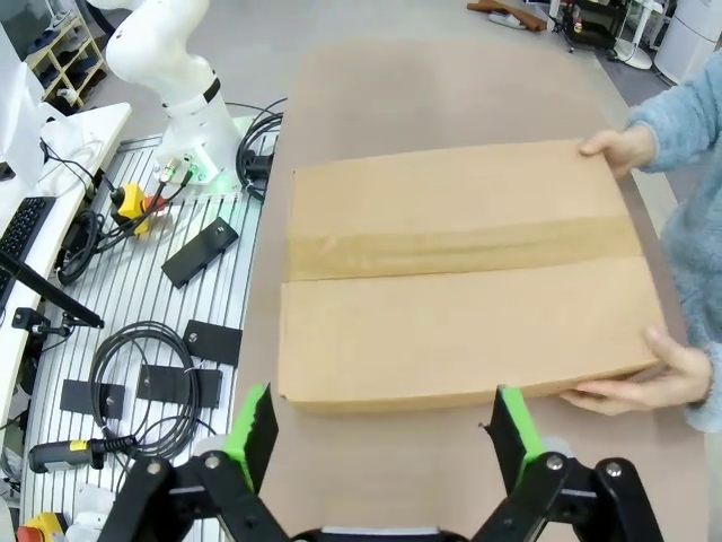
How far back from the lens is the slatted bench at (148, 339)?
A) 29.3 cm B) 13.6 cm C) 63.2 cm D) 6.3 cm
C)
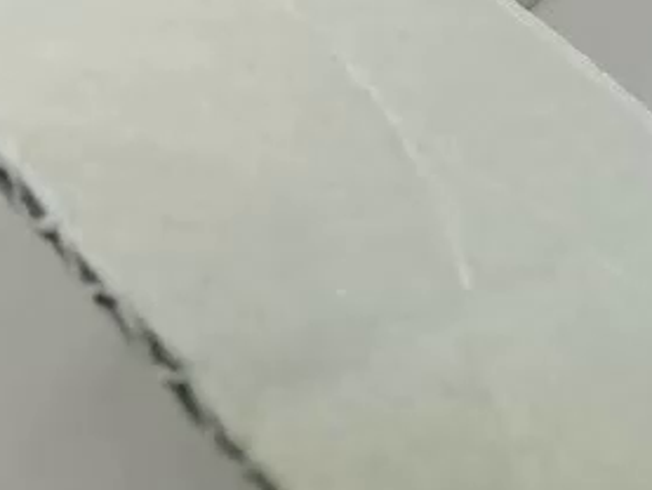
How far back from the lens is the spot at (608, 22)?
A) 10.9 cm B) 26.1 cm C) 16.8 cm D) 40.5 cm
B)
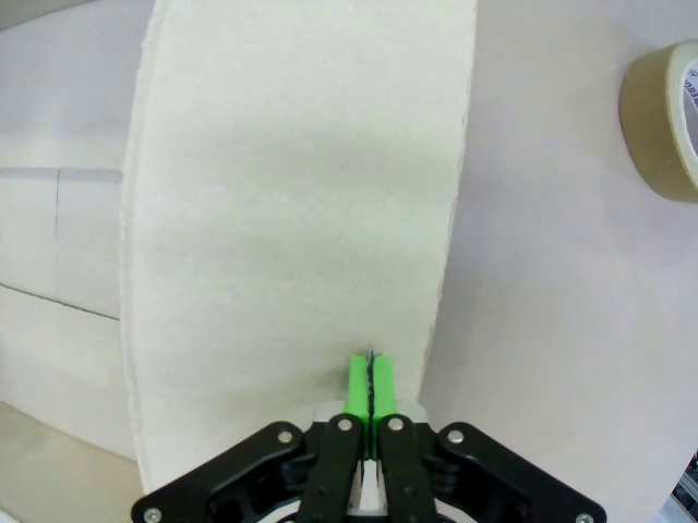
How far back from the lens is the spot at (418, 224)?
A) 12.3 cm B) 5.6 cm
A)
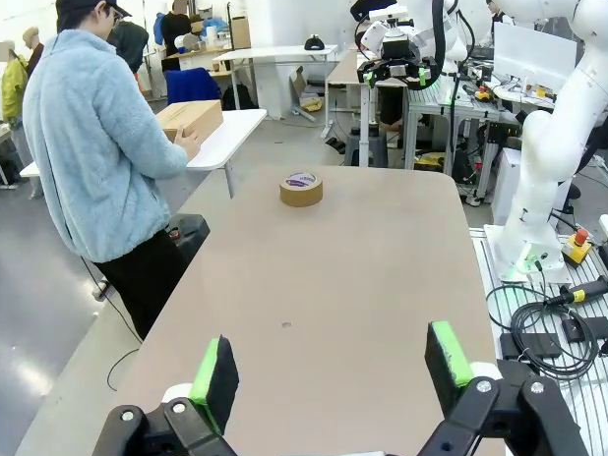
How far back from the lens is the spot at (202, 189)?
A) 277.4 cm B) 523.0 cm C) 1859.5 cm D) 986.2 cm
A)
